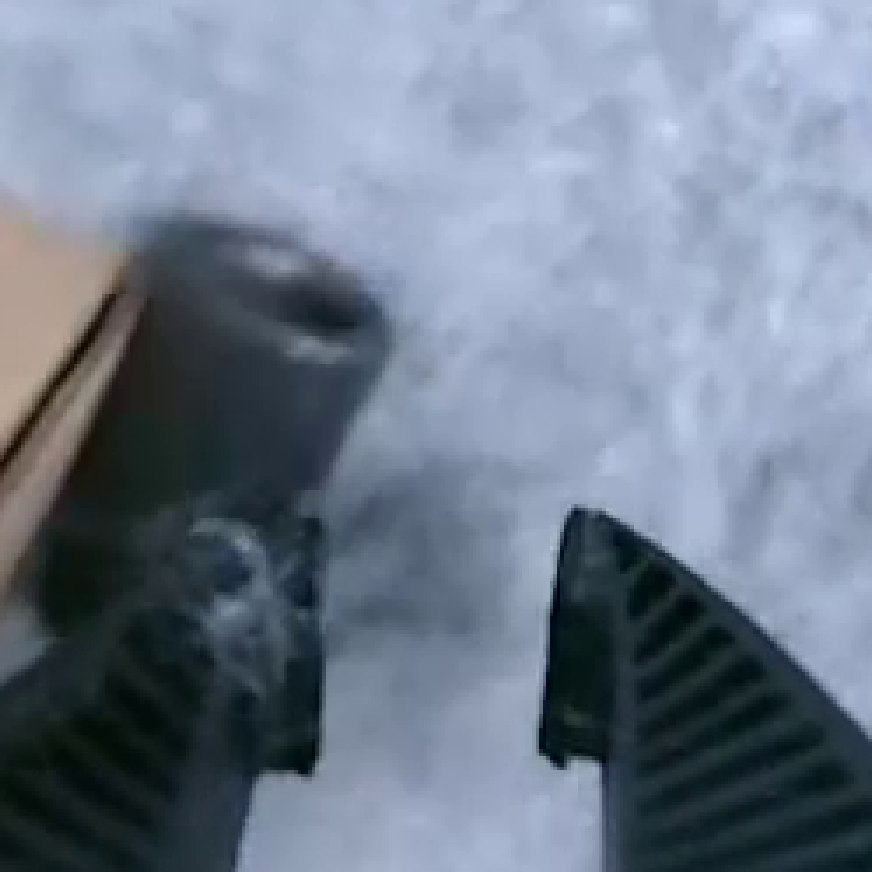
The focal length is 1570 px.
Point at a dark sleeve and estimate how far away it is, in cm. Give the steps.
Position in the image: (225, 372)
Edges: (102, 409), (326, 479)
Size in pixels = √((326 - 102)² + (479 - 409)²) = 235 px
Real size ≈ 2.0 cm
Depth = focal length × real size / size in pixels = 1570 × 2.0 / 235 = 13.4 cm
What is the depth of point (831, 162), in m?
0.12
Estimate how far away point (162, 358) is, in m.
0.12
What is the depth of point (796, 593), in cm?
13.6
